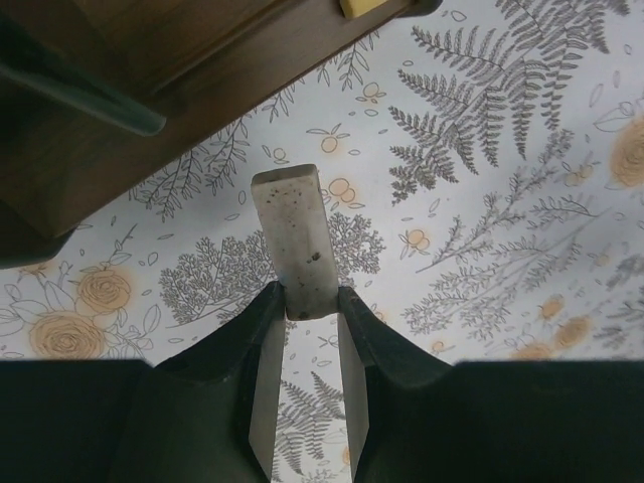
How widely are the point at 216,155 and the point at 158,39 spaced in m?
0.100

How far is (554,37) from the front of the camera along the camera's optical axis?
20.3 cm

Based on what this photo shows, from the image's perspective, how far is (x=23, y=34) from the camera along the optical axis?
0.074 metres

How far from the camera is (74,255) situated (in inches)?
8.07

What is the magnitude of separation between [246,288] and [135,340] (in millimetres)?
74

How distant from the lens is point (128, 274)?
215 millimetres

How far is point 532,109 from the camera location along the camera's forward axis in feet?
0.715

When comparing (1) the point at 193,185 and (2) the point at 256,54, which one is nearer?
(2) the point at 256,54

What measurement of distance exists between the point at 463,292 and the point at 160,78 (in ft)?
0.750

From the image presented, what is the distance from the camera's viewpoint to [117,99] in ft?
0.302

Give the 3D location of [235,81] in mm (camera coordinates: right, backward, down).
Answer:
(-28, -143, -60)

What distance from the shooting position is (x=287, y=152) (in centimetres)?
20.3

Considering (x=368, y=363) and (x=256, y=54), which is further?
(x=256, y=54)

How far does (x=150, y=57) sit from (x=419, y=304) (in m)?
0.217

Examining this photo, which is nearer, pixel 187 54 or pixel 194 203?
pixel 187 54

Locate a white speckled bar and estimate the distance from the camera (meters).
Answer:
(295,227), 0.128 meters

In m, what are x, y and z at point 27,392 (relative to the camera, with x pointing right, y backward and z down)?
(-0.024, -0.032, 0.012)

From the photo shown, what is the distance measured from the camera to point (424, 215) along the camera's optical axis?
0.235m
